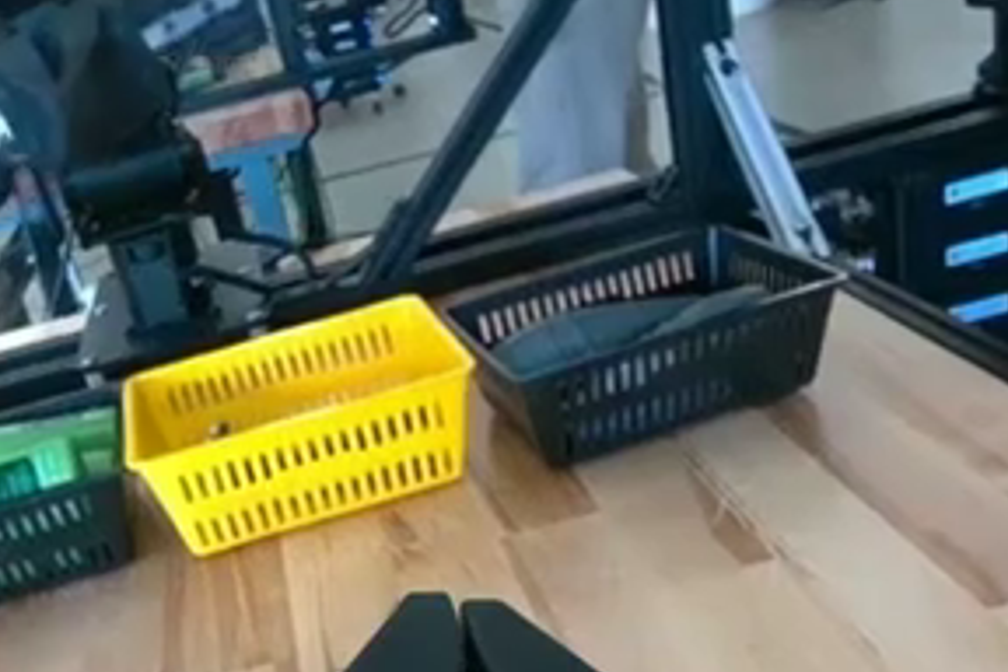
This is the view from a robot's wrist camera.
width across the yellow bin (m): 0.145
